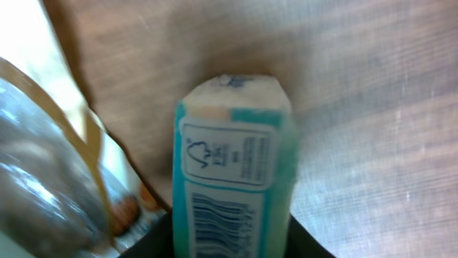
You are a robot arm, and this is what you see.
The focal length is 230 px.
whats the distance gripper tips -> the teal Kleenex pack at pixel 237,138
0.05 metres away.
